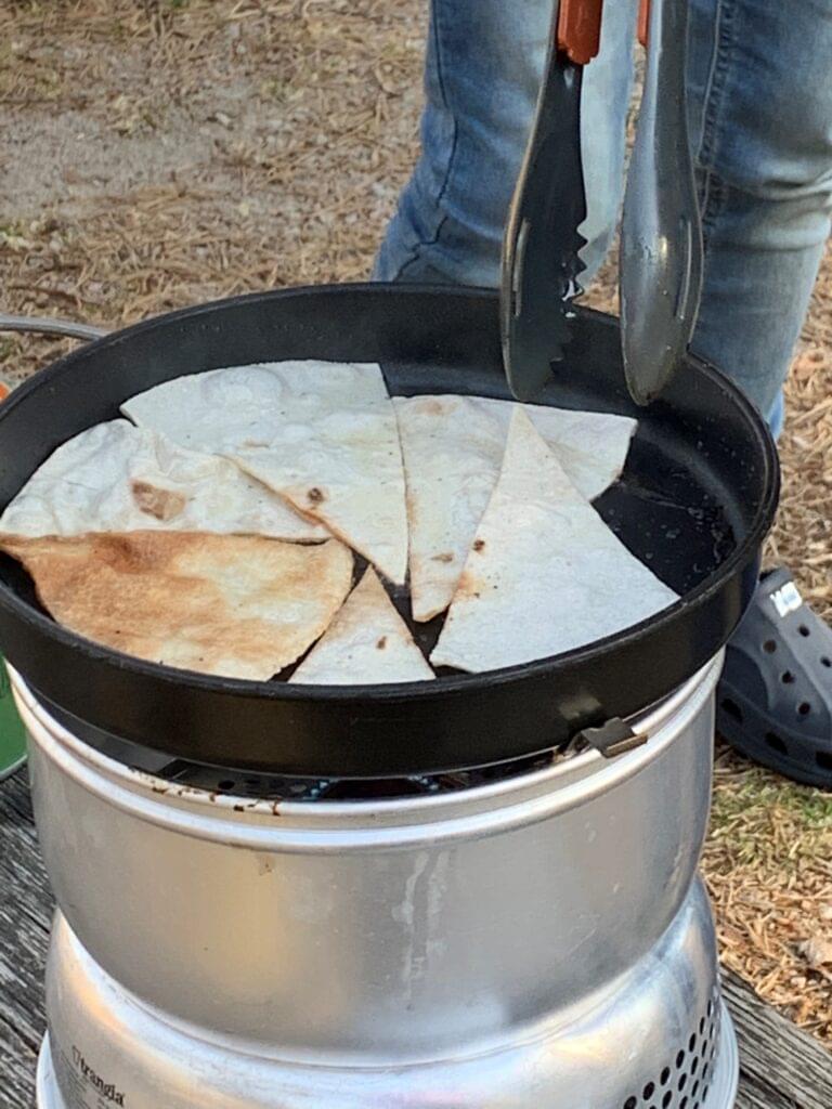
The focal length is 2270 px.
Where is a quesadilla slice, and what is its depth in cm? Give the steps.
Position in the image: (299, 442)
Opposite edges: (167, 381), (404, 499)
Apparent size = √((404 - 167)² + (499 - 381)²) = 265 px
True size ≈ 7.3 cm
Depth = focal length · true size / apparent size = 2270 · 7.3 / 265 = 62.5 cm
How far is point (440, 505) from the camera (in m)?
0.611
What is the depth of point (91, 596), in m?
0.565
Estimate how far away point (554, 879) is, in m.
0.540
